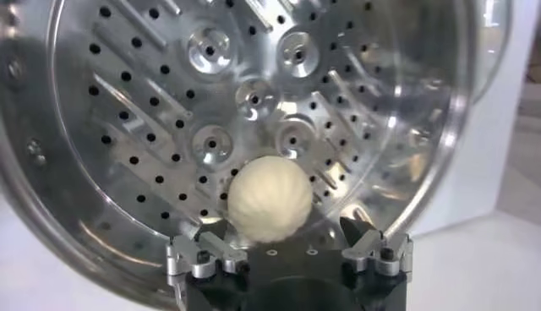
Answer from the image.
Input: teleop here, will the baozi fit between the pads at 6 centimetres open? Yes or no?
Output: no
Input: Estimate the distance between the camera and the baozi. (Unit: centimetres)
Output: In camera coordinates, the baozi has a depth of 22.1 centimetres.
